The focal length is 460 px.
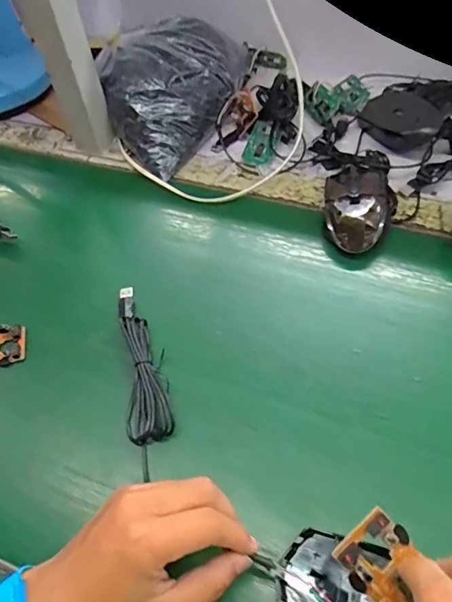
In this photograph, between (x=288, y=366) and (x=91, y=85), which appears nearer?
(x=288, y=366)

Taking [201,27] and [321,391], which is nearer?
[321,391]

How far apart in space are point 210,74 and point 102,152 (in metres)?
0.17

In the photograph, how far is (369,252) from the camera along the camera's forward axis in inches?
18.45

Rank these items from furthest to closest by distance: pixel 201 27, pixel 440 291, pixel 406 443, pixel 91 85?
pixel 201 27 > pixel 91 85 > pixel 440 291 > pixel 406 443

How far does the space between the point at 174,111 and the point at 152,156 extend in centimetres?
5.8

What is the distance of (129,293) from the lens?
0.44 metres

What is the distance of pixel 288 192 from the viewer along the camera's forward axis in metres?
0.52

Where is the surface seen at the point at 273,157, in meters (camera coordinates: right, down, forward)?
(0.056, -0.171, 0.553)

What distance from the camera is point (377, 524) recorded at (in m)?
0.25

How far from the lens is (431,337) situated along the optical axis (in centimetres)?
40.7

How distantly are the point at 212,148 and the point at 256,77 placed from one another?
0.20 metres

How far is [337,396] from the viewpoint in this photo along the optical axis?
380 millimetres

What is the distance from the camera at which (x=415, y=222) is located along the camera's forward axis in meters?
0.48

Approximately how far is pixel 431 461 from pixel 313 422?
89mm

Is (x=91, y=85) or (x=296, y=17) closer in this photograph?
(x=91, y=85)

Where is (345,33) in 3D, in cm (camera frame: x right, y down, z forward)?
(17.6, -39.5, 68.3)

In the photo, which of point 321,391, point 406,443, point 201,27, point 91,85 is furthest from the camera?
point 201,27

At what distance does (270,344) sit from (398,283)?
0.440ft

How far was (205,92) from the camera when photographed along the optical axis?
0.56 m

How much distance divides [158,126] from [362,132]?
0.26m

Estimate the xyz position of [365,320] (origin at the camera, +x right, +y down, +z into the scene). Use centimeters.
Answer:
(12.5, 1.7, 41.4)

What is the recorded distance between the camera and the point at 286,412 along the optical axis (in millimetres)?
384
